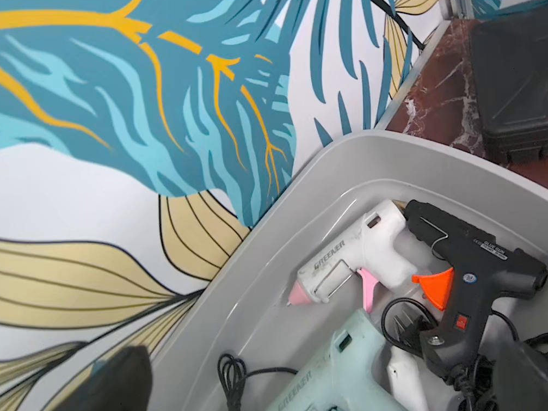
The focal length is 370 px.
Are the gripper fingertips closer than 91 centimeters to the grey storage box @ (375, 165)? yes
What is the separation between the fingertips and the white glue gun @ (361, 250)? Approximately 32.4 centimeters.
